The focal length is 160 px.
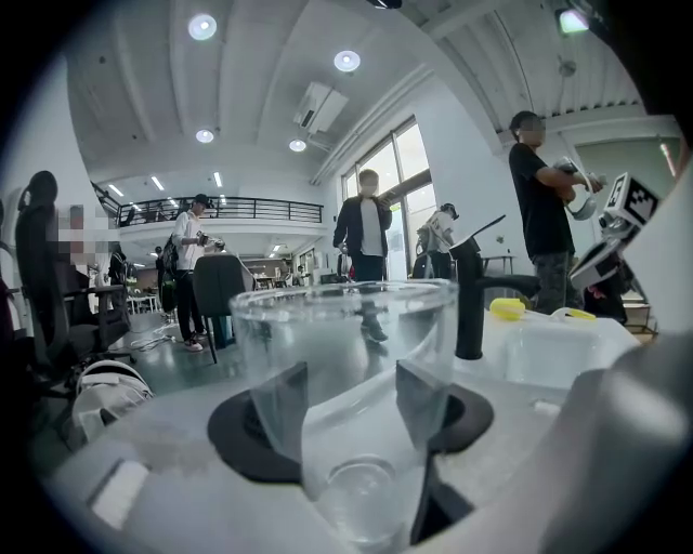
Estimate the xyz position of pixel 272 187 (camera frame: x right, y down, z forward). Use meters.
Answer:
(-2.881, -3.453, 5.056)

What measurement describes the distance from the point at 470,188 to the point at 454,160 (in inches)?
23.96

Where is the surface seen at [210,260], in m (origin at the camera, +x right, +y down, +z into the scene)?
(-0.946, -0.154, 0.885)

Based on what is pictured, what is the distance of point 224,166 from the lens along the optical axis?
4013mm

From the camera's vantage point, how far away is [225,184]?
4.238m

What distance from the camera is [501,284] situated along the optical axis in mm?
161

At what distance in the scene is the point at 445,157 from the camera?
219.0 centimetres

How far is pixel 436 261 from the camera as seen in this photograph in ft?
5.642

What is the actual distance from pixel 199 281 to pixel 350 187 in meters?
5.527

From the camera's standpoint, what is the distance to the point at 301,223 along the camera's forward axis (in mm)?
5567

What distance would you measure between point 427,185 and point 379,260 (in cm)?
257.8

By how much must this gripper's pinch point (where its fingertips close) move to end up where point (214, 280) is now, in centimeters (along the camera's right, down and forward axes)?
(-94.4, -7.0, 81.2)

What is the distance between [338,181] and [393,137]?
2.516 meters

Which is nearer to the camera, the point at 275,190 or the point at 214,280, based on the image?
the point at 214,280

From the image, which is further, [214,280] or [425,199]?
[425,199]

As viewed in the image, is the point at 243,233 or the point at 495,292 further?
the point at 243,233

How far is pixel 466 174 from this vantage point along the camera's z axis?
1.999 m

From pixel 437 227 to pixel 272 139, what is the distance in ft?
20.233

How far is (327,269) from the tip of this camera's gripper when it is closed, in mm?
5931

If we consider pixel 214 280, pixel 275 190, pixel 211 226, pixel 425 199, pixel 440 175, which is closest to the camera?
pixel 214 280

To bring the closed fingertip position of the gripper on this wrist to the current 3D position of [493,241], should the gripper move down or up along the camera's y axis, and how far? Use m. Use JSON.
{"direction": "up", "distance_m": 0.644}

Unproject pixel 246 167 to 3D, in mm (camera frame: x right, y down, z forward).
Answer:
(-3693, -4061, 4397)

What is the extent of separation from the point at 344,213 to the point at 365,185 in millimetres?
353

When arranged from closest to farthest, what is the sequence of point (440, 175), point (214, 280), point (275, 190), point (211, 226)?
point (214, 280)
point (440, 175)
point (211, 226)
point (275, 190)

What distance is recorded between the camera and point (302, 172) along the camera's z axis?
5.451 m

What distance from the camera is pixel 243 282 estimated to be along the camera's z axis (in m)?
1.024

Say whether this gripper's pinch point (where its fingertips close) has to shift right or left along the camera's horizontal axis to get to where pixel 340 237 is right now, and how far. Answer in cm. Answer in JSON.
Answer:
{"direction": "left", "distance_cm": 12.3}
